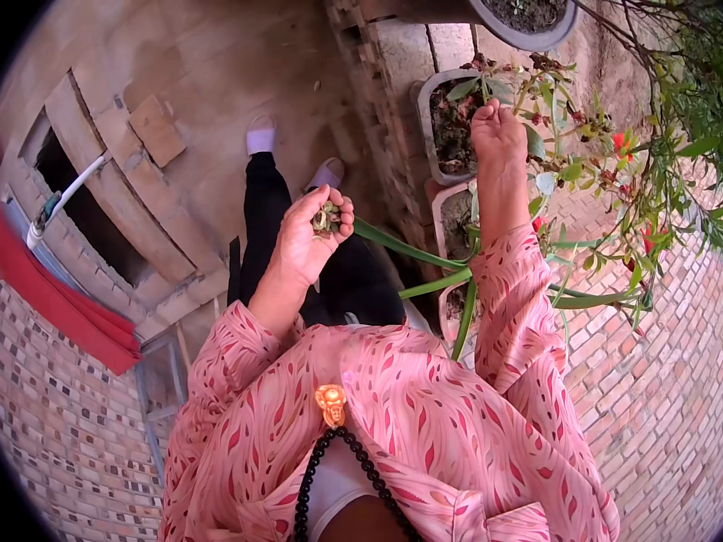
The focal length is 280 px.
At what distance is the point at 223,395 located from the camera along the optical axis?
254mm

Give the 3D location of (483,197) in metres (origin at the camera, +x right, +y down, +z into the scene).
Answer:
(0.134, -0.081, 0.280)

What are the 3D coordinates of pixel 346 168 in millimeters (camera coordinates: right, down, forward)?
(-60, -384, 1002)

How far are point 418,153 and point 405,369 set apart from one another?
528 millimetres

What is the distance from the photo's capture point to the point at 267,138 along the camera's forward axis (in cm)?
77.1

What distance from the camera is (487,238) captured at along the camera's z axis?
11.02 inches

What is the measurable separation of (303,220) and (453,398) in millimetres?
221

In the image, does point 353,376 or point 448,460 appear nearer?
point 448,460

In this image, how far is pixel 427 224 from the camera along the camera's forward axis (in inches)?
30.60

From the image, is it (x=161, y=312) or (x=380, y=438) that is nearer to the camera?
(x=380, y=438)

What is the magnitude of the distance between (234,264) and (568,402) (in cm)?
55.4

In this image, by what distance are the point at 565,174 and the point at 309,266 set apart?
0.34 m

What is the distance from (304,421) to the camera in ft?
0.57

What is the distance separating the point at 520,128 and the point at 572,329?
1020 mm

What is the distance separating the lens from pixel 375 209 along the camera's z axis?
1.15 meters

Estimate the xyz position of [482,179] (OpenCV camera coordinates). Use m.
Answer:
(0.133, -0.102, 0.276)

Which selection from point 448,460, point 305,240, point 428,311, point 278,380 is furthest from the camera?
point 428,311

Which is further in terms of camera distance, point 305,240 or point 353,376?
point 305,240

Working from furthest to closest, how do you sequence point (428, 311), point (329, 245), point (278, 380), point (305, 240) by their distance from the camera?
point (428, 311) > point (329, 245) > point (305, 240) > point (278, 380)

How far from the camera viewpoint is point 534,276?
256 mm

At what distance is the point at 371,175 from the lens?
103.8 cm

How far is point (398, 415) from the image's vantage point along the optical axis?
0.641ft

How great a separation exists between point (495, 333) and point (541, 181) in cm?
19.1
